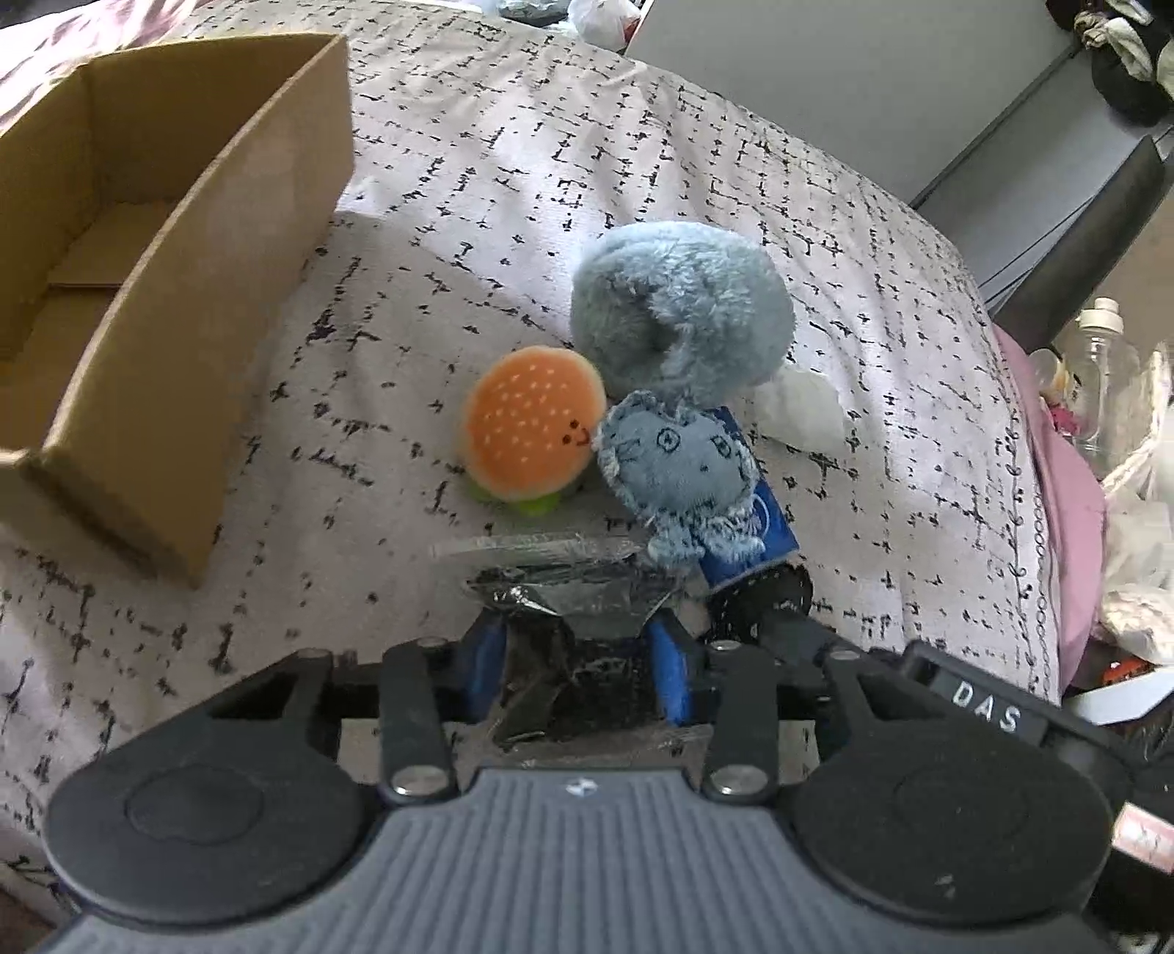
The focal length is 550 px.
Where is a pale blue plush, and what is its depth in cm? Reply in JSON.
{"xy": [679, 310], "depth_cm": 17.7}
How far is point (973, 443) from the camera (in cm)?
31.4
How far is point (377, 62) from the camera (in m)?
0.28
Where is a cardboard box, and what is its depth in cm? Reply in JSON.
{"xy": [169, 190], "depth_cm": 18.2}
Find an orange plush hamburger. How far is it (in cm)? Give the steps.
Location: (532, 415)
Endpoints: (508, 501), (552, 347)
Apparent size = √((552 − 508)² + (501 − 347)²) = 160 px
True size ≈ 5.5 cm
Distance = focal length × true size ÷ apparent size = 550 × 5.5 ÷ 160 = 18.9 cm
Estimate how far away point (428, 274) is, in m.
0.22
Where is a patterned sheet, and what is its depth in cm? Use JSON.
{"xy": [503, 144], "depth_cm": 28.2}
